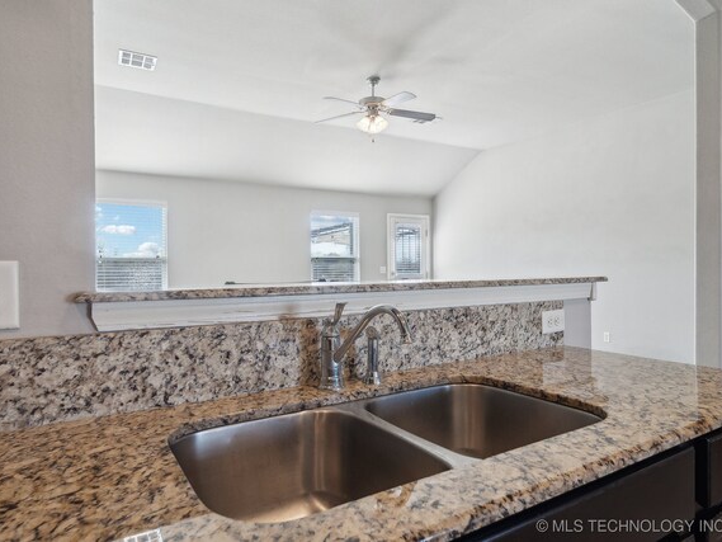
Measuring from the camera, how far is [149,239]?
547 cm

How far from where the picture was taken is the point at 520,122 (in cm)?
517

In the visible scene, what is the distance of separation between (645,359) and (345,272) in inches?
228

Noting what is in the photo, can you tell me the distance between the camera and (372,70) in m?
3.65

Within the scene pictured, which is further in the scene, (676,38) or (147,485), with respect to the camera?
(676,38)

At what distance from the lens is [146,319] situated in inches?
34.4

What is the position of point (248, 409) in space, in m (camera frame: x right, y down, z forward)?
(-0.24, 0.29, 0.88)

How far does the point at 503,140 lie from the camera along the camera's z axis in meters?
5.98

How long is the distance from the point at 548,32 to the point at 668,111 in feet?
7.11

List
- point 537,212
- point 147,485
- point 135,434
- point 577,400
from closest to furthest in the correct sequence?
point 147,485
point 135,434
point 577,400
point 537,212

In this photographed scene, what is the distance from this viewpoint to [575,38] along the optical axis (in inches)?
123

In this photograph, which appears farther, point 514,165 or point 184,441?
point 514,165

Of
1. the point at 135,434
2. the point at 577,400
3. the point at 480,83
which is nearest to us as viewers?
the point at 135,434

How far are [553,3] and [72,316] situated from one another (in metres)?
3.14

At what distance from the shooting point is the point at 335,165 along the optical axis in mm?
6144

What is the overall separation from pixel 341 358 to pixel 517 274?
5.55 meters

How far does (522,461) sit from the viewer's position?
65cm

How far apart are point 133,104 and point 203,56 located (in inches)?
56.6

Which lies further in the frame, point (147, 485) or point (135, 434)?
point (135, 434)

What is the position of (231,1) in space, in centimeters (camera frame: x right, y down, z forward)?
(-79, -165, 260)

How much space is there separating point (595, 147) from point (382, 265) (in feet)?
11.9

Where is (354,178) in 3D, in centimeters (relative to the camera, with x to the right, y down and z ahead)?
(-10, -144, 657)

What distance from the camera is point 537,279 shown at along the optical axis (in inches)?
56.6
